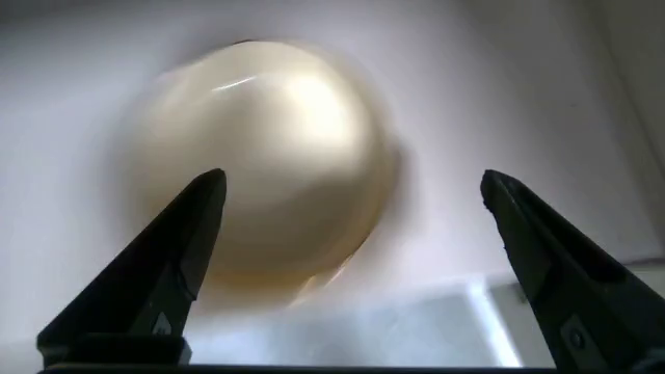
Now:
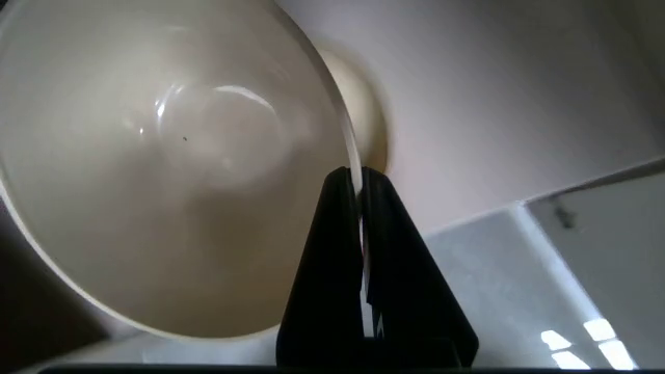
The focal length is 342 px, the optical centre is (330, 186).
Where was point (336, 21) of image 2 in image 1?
[315, 33]
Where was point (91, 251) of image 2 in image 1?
out of view
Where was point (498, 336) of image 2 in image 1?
out of view
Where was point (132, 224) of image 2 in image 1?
out of view
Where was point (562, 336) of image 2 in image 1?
out of view
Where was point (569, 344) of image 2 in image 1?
out of view
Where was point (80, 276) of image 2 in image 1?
out of view
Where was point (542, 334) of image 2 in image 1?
out of view
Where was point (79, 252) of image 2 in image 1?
out of view
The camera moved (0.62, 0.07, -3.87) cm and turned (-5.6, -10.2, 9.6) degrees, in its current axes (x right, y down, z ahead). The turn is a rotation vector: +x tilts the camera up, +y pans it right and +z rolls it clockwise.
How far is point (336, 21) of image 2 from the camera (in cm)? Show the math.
Same point in image 1: (315, 33)
Lens distortion: small
Corrected for the turn = (315, 33) rotated by (5.6, 10.2, -9.6) degrees = (347, -9)
Disparity in y = -9 - 21 = -30 px
Pixels from centre = -9 - 186 = -195 px
Depth = (focal length * move down - pixels from centre * move ahead) / disparity = (342 * 0.07 - (-195) * (-3.87)) / (-30) = (23.94 - 754.65) / (-30) = -730.71 / (-30) = 24.4 cm
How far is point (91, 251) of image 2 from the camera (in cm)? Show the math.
Same point in image 1: out of view, so can't triangulate
Estimated depth ≈ 16.1 cm
